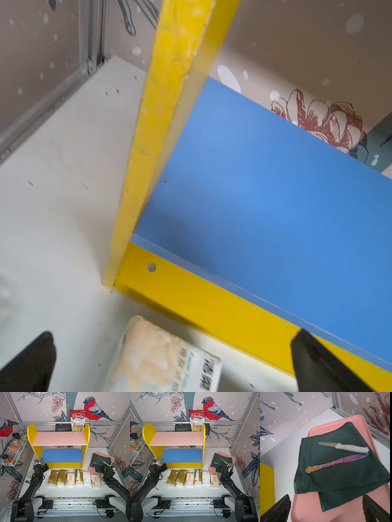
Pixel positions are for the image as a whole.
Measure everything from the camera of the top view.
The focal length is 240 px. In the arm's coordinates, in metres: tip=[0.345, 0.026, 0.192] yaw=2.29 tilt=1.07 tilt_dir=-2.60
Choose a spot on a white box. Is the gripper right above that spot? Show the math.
White box: pixel (162, 370)
Where the gripper would land: (126, 356)
Error right in the image ≈ 0.030 m
Error up in the image ≈ -0.009 m
Image right, in the arm's axes = (cos(yaw), sin(yaw)) = (cos(2.29), sin(2.29)) = (-0.659, 0.752)
Image up, in the arm's axes = (-sin(yaw), cos(yaw)) = (-0.752, -0.659)
Move = error right × image right + error up × image up = 0.030 × (-0.659, 0.752) + (-0.009) × (-0.752, -0.659) = (-0.013, 0.028) m
Goal = tip + move = (0.345, 0.026) + (-0.013, 0.028) = (0.332, 0.054) m
Length of the move = √((-0.013)² + 0.028²) = 0.031 m
Lined up (within 0.02 m)? 0.031 ≥ 0.02, so no
